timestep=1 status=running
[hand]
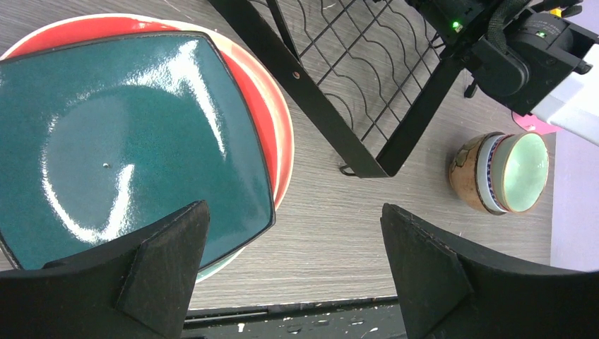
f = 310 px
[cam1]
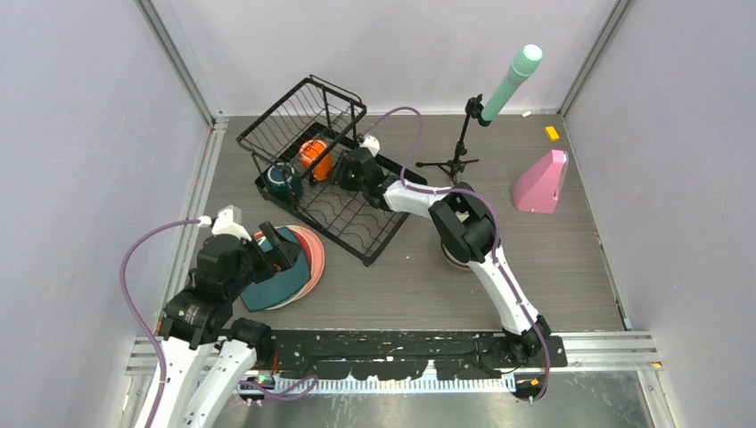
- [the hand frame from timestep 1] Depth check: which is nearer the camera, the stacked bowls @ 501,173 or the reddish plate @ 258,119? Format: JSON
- {"estimate": "reddish plate"}
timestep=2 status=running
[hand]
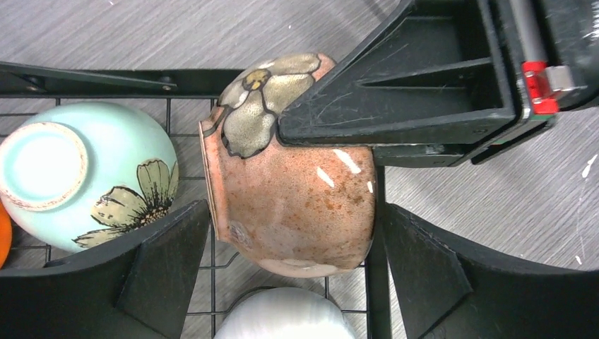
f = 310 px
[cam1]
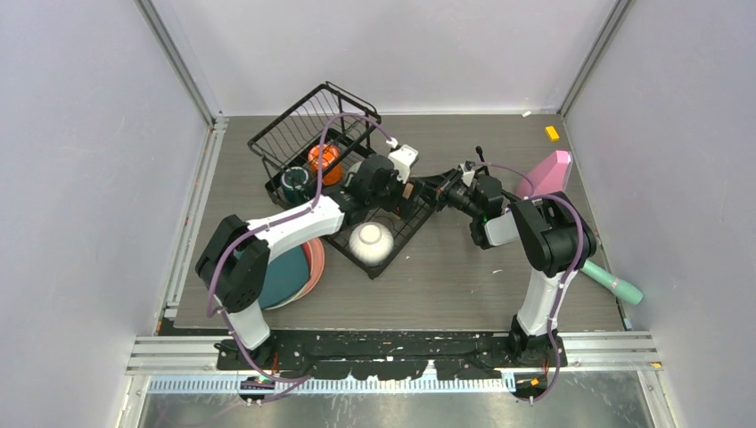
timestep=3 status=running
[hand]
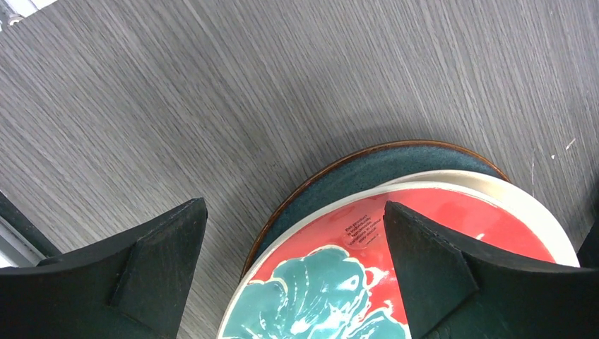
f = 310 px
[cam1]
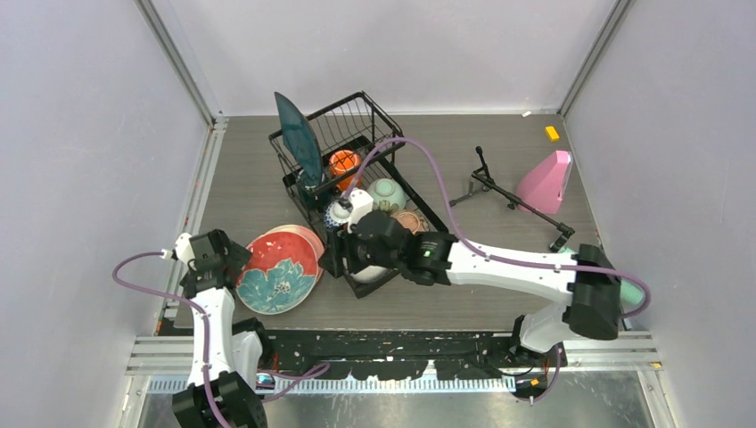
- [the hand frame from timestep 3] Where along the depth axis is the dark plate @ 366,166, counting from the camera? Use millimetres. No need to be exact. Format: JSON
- {"estimate_mm": 171}
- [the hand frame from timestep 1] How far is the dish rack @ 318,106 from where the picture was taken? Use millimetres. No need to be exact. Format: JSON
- {"estimate_mm": 316}
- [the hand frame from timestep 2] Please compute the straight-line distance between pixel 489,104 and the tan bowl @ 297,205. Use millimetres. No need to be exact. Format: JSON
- {"estimate_mm": 80}
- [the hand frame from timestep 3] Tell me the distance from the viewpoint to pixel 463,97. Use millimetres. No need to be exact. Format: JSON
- {"estimate_mm": 208}
